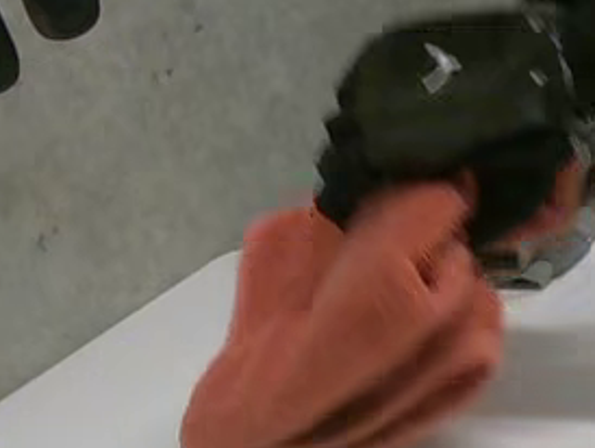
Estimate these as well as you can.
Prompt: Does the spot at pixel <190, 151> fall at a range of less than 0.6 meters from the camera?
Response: No.

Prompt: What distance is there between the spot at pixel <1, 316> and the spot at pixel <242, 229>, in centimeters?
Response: 33.3 centimeters.

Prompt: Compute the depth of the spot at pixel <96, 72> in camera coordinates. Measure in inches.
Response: 33.8 inches.

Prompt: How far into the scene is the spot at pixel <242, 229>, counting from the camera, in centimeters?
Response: 100.9 centimeters.

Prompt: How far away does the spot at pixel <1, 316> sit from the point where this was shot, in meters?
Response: 0.750 meters.

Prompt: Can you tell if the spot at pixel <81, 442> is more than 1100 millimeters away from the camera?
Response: No.

